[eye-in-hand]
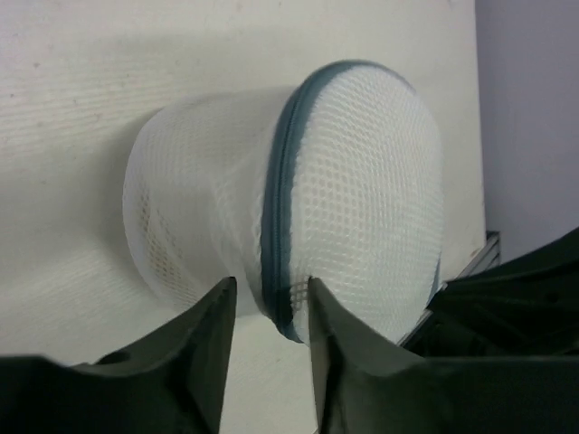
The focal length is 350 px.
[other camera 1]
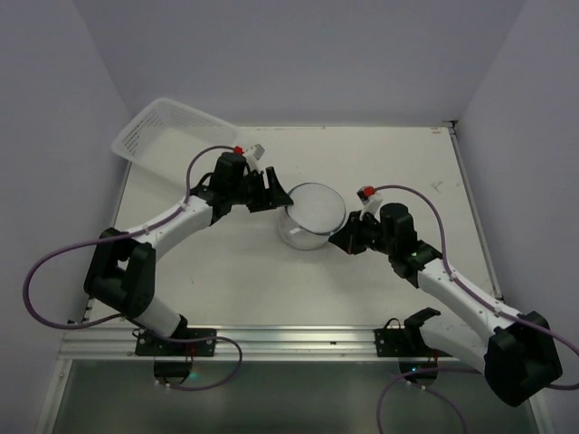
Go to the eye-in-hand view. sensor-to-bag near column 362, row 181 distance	15.3 centimetres.
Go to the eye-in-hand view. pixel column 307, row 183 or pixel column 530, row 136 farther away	Pixel column 530, row 136.
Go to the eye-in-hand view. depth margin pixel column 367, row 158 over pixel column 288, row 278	2.3 centimetres.
